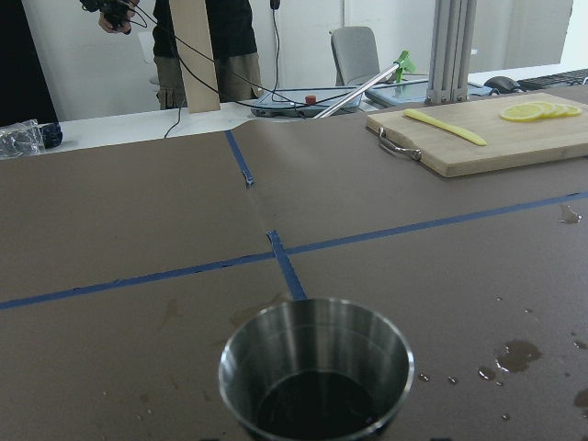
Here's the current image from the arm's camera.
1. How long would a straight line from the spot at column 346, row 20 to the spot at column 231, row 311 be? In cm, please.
Straight line: 257.7 cm.
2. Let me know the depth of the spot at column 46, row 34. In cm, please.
The depth is 212.5 cm.
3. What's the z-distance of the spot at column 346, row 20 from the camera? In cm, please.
It's about 252.5 cm away.
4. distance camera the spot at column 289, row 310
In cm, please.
Approximately 22.4 cm.
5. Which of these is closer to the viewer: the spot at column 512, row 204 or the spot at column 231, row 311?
Should be the spot at column 231, row 311.
